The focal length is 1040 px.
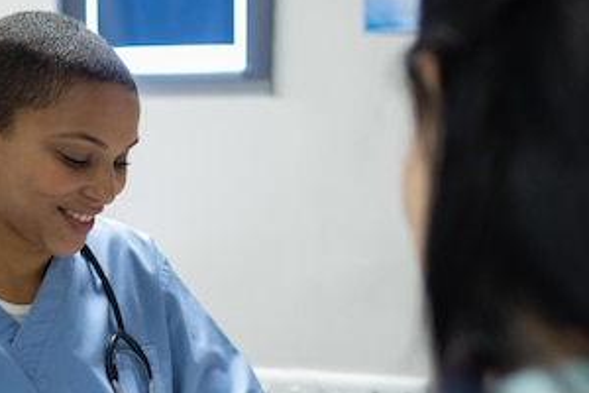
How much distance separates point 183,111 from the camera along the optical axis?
2.14 meters

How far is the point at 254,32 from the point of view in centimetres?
208

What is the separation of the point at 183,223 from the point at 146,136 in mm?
197

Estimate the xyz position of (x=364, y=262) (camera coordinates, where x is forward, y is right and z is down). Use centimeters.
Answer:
(208, 14, 13)

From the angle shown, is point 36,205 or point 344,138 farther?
point 344,138

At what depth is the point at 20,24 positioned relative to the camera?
3.80 feet

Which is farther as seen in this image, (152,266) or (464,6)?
(152,266)

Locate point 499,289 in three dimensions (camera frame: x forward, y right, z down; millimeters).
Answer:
(427, 82, 38)

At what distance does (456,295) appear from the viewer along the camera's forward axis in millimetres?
439

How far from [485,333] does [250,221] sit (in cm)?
171

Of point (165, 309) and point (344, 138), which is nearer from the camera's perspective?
point (165, 309)

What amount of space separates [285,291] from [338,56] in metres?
0.49

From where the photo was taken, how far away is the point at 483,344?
16.9 inches

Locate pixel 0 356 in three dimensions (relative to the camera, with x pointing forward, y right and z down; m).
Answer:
(1.08, -0.31, 0.17)

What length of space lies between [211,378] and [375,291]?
0.79 m

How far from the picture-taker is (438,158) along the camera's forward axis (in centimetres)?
44

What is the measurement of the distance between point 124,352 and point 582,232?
0.90 m

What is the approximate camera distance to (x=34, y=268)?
1.20m

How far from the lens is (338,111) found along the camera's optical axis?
2094 mm

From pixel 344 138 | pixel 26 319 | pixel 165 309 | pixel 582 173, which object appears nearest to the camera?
pixel 582 173

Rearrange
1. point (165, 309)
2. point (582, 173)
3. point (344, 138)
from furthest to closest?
1. point (344, 138)
2. point (165, 309)
3. point (582, 173)

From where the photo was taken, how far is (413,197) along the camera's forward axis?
493 mm

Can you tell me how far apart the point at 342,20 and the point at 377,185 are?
0.33 meters
